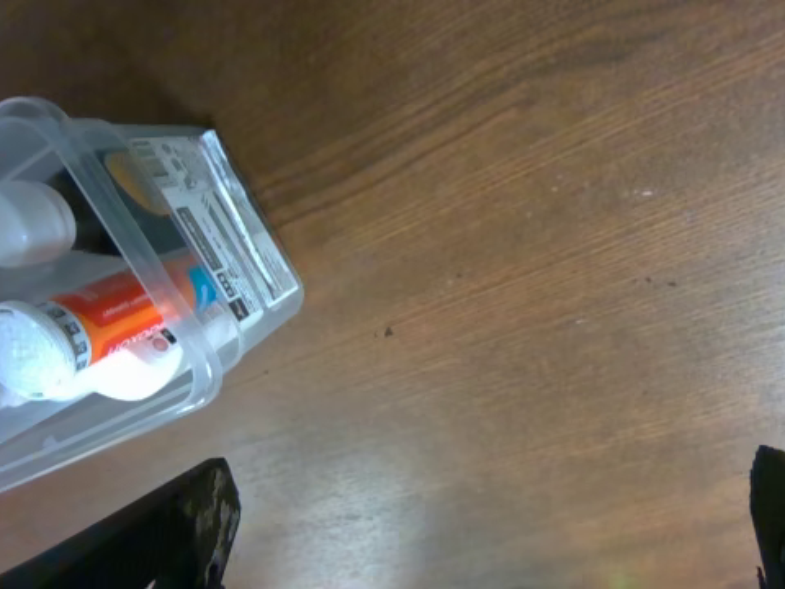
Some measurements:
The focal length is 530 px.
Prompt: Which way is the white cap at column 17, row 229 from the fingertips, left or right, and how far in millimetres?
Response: left: 165

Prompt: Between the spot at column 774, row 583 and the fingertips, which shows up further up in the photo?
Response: the fingertips

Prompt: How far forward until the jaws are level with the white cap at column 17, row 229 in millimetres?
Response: 109

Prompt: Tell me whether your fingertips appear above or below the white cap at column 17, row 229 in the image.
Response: below

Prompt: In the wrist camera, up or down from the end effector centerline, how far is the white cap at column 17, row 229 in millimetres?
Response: up: 13

